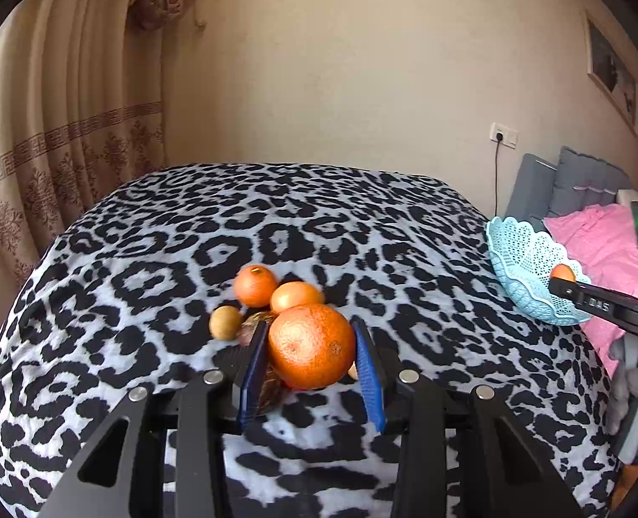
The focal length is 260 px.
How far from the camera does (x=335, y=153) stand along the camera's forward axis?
3.310ft

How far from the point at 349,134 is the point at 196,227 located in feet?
2.77

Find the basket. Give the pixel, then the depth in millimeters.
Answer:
(521,264), 333 millimeters

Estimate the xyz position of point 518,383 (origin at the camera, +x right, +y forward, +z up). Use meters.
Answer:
(0.197, 0.176, -0.120)

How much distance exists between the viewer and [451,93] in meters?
0.84

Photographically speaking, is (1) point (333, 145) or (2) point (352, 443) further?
(1) point (333, 145)

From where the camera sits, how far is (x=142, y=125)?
0.81 metres

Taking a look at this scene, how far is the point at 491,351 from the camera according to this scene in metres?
0.21

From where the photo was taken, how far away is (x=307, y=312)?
0.359 ft

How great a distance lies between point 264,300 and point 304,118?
0.92m

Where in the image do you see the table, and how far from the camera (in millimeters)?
(313,218), 360 millimeters

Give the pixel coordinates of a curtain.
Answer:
(59,129)

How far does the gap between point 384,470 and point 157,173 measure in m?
0.59

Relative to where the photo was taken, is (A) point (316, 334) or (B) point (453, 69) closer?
(A) point (316, 334)

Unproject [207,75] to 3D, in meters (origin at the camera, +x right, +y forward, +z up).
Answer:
(-0.444, 0.792, 0.751)

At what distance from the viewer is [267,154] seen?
1006mm

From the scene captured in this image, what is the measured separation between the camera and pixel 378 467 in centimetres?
12.8

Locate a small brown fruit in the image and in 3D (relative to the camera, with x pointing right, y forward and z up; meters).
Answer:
(224,322), at (-0.074, 0.190, -0.050)

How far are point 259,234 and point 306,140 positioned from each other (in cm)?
80.2

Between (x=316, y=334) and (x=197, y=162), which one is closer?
(x=316, y=334)

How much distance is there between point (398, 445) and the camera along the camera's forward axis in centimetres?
14.3
